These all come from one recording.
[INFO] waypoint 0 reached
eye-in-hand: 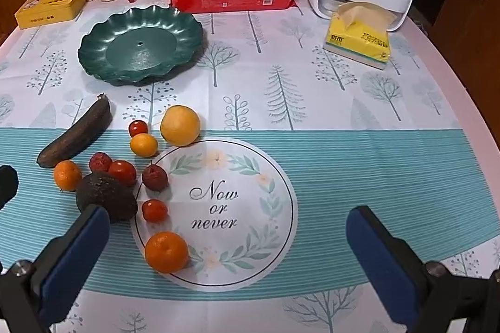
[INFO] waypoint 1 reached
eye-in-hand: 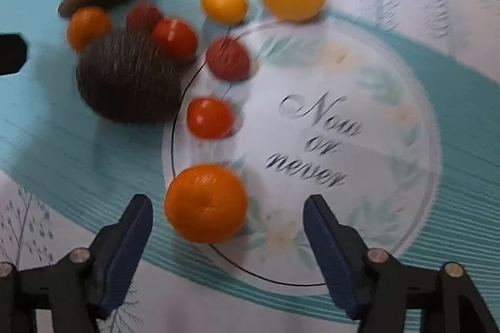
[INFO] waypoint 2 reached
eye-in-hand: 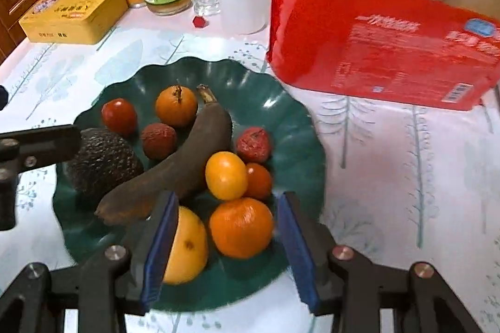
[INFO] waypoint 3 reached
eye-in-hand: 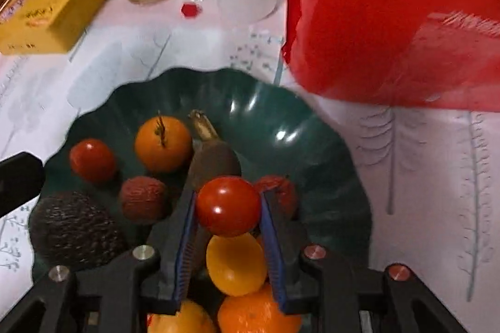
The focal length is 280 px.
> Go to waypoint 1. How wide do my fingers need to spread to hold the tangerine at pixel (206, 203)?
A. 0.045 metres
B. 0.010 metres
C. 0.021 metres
A. 0.045 metres
